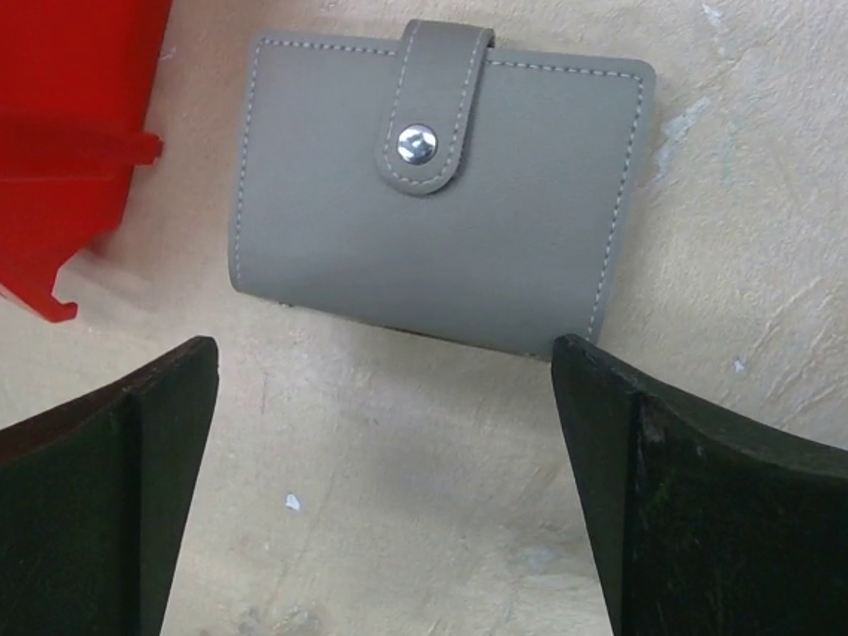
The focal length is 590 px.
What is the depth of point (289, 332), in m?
0.190
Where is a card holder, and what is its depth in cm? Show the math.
Position in the image: (435, 177)
Edges: (241, 136), (624, 217)
Size in pixels = sqrt((624 - 241)^2 + (217 - 136)^2) = 391 px
Physical size: about 10.5 cm
Distance = focal length * physical size / size in pixels = 590 * 10.5 / 391 = 15.8 cm
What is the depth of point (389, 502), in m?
0.190
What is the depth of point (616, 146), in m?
0.141
